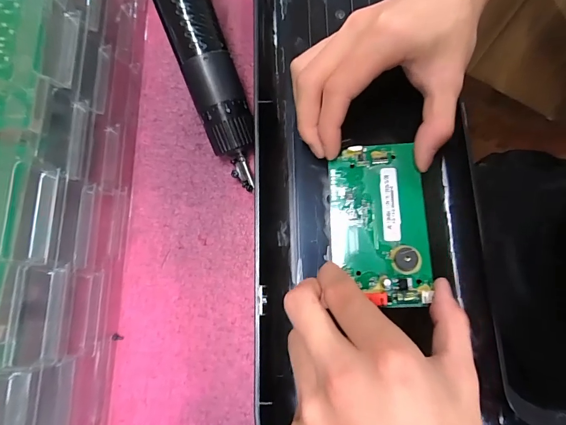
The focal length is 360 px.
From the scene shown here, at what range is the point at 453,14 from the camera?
21.1 centimetres

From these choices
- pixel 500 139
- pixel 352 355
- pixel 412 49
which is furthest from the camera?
pixel 500 139

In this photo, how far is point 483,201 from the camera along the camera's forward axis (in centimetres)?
39.5

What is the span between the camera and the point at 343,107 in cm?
21.8

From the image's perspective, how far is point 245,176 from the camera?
10.18 inches

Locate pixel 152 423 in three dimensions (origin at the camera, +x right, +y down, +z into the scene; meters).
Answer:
(-0.079, 0.129, 0.226)

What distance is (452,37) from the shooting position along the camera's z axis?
0.686 feet

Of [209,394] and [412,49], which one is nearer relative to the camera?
[412,49]

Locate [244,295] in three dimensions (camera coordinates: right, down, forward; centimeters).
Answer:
(-2.5, 5.6, 24.1)

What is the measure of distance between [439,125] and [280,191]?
11.3 cm

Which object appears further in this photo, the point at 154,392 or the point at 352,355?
the point at 154,392

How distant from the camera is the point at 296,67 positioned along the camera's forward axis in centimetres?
23.2

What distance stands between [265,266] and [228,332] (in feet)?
0.16

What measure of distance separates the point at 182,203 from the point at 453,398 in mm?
200

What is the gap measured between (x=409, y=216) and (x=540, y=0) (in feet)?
1.18

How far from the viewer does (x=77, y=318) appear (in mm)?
224

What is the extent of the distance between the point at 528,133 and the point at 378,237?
587 mm

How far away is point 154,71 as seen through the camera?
0.943 feet

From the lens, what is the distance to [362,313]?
165 mm

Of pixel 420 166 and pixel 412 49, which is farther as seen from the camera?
pixel 420 166

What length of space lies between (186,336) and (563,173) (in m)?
0.41

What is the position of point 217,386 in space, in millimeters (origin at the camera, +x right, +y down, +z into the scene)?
(-41, 110, 230)

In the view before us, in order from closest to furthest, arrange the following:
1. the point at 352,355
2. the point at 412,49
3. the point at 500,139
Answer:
the point at 352,355 → the point at 412,49 → the point at 500,139
